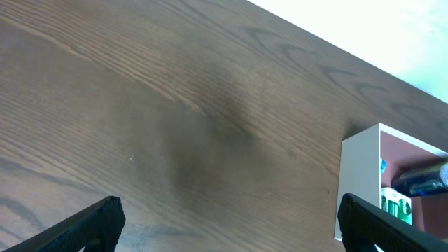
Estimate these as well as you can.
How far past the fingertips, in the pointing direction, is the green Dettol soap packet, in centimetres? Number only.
22.8
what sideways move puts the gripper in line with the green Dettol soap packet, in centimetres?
right: 30.0
